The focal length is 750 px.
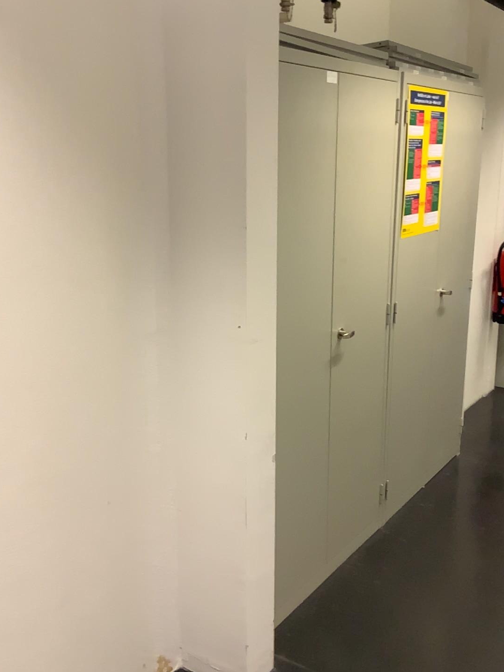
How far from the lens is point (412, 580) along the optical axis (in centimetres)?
286

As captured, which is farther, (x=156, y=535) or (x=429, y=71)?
(x=429, y=71)

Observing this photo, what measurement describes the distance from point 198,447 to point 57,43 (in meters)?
1.14

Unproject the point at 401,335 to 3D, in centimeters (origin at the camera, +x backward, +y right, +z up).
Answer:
(-323, 65, 0)

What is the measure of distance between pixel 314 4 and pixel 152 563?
1.77 m

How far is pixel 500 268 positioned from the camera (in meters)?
4.91

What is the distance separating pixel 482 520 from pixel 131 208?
7.28ft

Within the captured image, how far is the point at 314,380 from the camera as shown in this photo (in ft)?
8.63

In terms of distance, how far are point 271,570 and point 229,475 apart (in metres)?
0.54

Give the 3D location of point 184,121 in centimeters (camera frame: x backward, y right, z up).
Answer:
(-199, -18, 58)

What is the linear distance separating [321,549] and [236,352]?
1.15 m

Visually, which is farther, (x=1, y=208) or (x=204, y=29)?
(x=204, y=29)

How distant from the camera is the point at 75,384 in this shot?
1.91 m

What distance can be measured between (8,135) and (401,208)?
6.09 feet

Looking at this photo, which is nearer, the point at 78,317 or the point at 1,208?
the point at 1,208

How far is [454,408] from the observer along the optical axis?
4.00 metres

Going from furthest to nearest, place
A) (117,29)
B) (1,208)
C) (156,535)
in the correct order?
(156,535)
(117,29)
(1,208)

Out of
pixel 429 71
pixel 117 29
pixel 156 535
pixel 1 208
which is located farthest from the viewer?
pixel 429 71

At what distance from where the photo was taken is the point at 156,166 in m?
2.01

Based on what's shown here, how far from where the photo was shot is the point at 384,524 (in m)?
3.29

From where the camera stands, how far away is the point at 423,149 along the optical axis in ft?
10.4

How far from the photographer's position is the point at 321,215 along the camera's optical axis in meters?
2.51

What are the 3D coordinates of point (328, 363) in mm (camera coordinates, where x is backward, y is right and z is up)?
(-2698, 275, -98)
